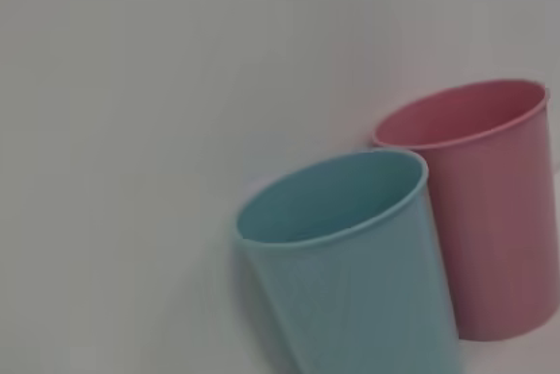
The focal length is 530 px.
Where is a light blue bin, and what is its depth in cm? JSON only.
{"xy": [363, 301], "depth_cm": 39.5}
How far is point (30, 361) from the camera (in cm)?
39.5
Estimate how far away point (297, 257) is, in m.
0.376
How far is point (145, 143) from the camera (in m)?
0.412
